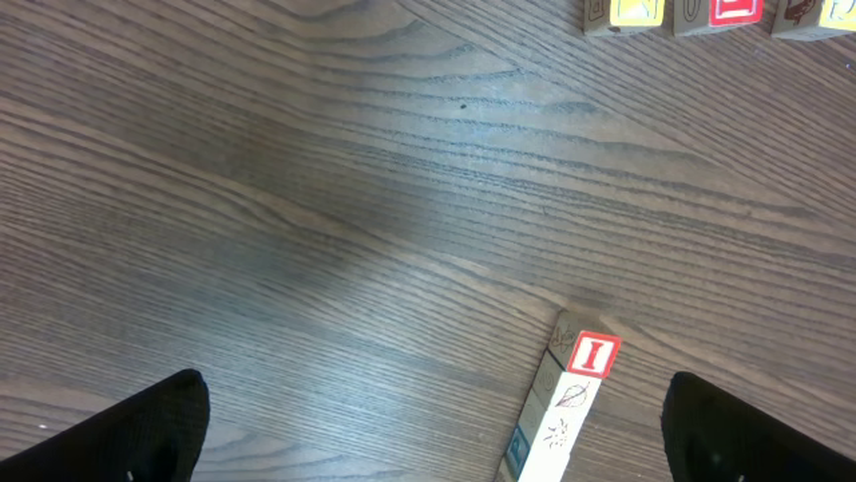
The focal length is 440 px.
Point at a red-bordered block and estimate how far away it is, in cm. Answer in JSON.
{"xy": [595, 348], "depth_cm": 27.5}
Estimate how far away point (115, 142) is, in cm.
23.6
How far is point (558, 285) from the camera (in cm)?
29.4
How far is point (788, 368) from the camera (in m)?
0.340
